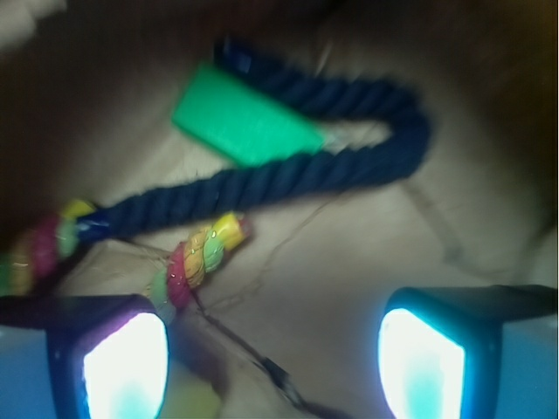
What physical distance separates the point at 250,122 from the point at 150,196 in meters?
0.050

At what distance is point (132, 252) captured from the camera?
12.4 cm

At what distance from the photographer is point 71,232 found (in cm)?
11.2

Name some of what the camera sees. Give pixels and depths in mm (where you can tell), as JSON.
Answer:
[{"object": "green sponge", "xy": [245, 120], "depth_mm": 118}, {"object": "dark blue rope", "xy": [348, 161]}]

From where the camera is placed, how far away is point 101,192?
0.415ft

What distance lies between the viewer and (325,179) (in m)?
0.106

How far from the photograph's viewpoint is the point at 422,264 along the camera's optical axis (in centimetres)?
13.0

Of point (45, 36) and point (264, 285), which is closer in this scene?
point (45, 36)

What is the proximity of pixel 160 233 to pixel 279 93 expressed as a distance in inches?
3.04

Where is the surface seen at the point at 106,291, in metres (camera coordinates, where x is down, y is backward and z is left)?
(0.035, -0.126, 0.071)

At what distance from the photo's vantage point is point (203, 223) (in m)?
0.119

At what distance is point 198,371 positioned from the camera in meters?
0.124

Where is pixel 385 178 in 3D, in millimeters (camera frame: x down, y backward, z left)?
(-14, -117, -49)

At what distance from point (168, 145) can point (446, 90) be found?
0.439ft

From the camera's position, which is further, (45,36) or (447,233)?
(447,233)

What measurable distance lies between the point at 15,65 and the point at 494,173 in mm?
191

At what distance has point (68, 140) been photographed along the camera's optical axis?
11.0cm
